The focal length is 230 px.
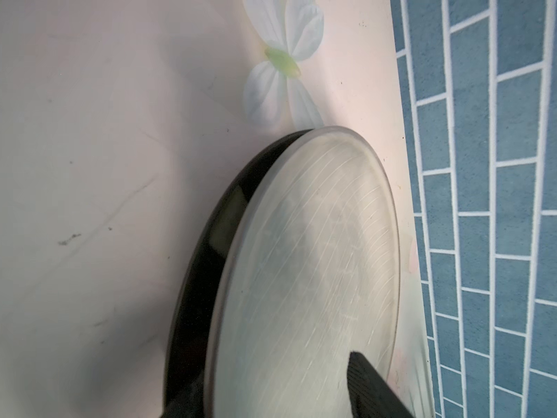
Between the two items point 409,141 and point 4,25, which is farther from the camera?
point 409,141

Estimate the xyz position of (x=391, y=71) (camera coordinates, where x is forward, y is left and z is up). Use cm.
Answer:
(28.9, -13.5, 15.2)

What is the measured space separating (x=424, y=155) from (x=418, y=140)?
0.02 metres

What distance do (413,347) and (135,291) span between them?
1.346ft

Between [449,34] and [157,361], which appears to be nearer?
[157,361]

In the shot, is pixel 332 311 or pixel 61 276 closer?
pixel 61 276

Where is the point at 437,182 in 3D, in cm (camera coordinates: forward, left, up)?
(34.0, -23.2, 3.5)

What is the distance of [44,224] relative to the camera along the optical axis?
0.08 metres

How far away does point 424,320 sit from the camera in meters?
0.39

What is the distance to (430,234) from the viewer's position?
370mm

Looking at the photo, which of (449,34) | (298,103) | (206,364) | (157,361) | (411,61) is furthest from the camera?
(411,61)

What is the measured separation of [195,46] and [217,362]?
12.7 centimetres

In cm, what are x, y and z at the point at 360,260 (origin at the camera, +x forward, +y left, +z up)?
(17.4, -6.3, -3.7)

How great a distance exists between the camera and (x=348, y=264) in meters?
0.16

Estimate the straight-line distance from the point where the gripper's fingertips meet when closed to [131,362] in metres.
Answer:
0.06

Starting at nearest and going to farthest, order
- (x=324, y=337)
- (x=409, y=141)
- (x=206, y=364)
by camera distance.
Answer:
1. (x=206, y=364)
2. (x=324, y=337)
3. (x=409, y=141)

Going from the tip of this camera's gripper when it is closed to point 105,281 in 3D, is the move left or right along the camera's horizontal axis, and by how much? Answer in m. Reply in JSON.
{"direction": "left", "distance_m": 0.065}

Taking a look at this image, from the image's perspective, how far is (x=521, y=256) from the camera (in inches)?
11.93

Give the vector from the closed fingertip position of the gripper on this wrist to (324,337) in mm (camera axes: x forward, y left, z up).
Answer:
(50, -28, -17)

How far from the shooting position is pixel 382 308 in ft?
0.64

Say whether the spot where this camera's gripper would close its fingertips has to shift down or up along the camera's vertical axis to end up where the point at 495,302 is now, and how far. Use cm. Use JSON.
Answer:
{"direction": "down", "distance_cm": 7.4}

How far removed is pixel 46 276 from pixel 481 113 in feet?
1.32

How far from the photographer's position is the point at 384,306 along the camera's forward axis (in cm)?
19.6

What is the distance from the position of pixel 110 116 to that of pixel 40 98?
0.02 metres

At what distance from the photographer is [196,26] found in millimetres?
118

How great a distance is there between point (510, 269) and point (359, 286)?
29.9 cm

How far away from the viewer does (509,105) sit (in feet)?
0.88
